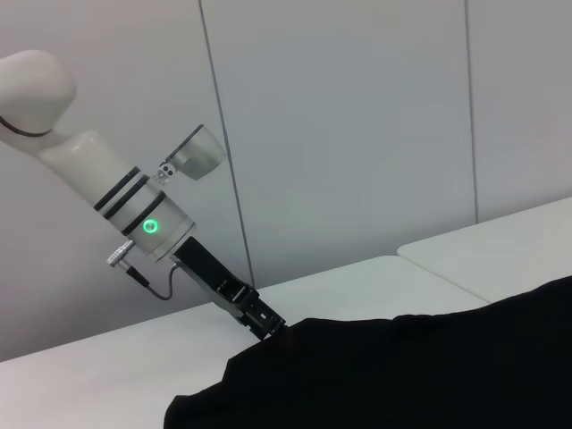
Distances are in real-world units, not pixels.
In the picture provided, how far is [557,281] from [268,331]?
0.35 m

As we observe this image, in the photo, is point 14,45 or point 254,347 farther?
point 14,45

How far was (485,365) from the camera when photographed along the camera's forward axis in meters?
0.50

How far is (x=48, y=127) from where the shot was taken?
1.585ft

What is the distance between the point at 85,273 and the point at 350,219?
405 millimetres

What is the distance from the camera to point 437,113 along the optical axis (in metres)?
0.84

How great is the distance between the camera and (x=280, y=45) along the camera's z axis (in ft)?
2.50

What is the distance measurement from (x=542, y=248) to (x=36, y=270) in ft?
2.30

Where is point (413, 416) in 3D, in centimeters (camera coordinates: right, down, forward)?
(9.9, 16.4, 44.6)

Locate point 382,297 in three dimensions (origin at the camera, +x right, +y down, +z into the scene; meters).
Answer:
(0.115, 0.103, 0.685)

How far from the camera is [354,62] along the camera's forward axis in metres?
0.79

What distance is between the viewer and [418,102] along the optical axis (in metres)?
0.83

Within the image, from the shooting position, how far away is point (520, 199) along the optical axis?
0.93 meters

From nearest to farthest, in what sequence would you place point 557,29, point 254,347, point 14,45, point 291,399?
point 291,399, point 254,347, point 14,45, point 557,29

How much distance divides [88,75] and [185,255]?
331 mm

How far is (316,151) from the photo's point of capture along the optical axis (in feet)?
2.68

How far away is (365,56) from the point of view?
0.79m

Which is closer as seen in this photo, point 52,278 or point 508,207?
point 52,278

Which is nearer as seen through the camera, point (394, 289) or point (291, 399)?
point (291, 399)

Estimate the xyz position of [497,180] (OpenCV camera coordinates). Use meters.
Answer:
(0.341, -0.059, 0.903)

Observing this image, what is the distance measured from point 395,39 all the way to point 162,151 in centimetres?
37.5

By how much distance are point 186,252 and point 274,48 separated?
1.186ft

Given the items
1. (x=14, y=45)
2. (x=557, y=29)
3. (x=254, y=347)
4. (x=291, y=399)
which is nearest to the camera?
(x=291, y=399)
